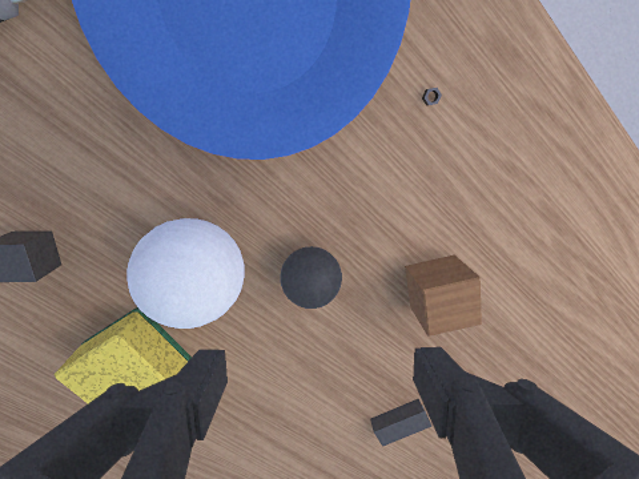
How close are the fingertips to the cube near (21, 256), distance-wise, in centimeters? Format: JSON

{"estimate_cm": 20.9}

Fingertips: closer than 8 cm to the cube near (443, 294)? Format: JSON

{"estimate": false}

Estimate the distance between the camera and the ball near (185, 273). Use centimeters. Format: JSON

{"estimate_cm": 17.4}

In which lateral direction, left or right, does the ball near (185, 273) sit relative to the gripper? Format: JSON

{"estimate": "left"}

